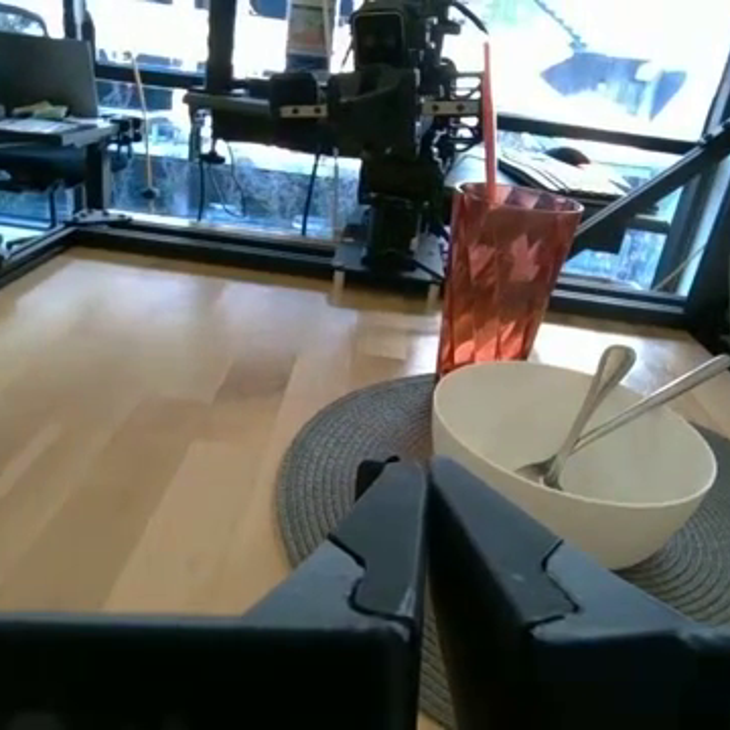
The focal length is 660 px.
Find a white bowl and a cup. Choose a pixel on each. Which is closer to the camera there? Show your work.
White bowl: pixel (637, 477), depth ≈ 39.5 cm
Cup: pixel (512, 230), depth ≈ 45.8 cm
Compare the depths: 39.5 < 45.8
Closer: white bowl
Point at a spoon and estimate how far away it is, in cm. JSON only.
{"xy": [603, 388], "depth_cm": 40.4}
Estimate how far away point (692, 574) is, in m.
0.36
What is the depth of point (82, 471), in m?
0.38
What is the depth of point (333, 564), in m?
0.07
